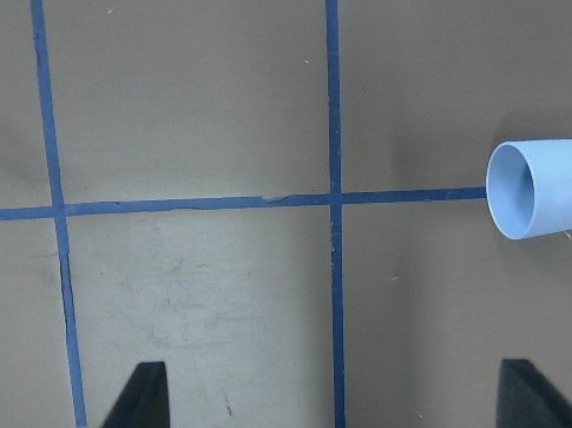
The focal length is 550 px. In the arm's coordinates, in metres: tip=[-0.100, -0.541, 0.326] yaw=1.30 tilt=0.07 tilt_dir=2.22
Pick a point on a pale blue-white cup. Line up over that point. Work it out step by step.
Pale blue-white cup: at (549, 186)
Going straight down, the gripper lands at: (298, 227)
Offset right in the image ≈ 0.182 m
Offset up in the image ≈ 0.036 m
Image right, in the arm's axes = (cos(yaw), sin(yaw)) = (cos(1.30), sin(1.30)) = (0.267, 0.964)
Image up, in the arm's axes = (-sin(yaw), cos(yaw)) = (-0.964, 0.267)
Move = offset right · image right + offset up · image up = 0.182 · (0.267, 0.964) + 0.036 · (-0.964, 0.267) = (0.014, 0.185) m
New position = tip + move = (-0.100, -0.541) + (0.014, 0.185) = (-0.086, -0.356) m
Distance to move = √(0.014² + 0.185²) = 0.186 m
Lined up already (within 0.02 m)? 0.186 ≥ 0.02, so no
